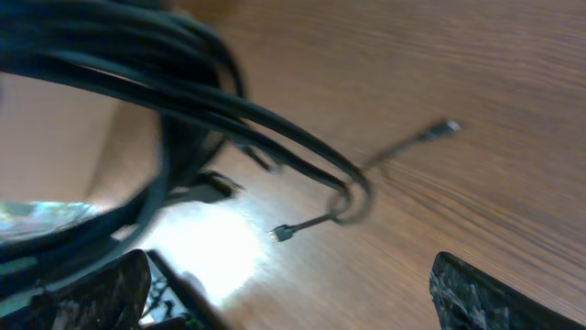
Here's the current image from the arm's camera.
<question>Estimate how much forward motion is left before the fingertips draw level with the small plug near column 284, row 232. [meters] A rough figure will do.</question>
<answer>0.28 meters</answer>
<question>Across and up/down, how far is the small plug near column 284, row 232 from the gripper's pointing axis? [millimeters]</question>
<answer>left 11 millimeters, down 202 millimeters</answer>
